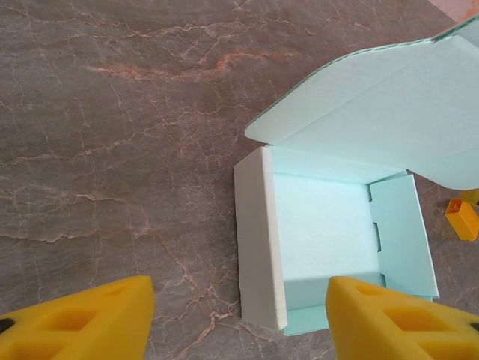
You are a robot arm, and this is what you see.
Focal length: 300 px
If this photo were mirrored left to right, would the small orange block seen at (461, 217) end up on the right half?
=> no
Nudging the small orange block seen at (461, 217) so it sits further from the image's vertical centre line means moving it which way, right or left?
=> right
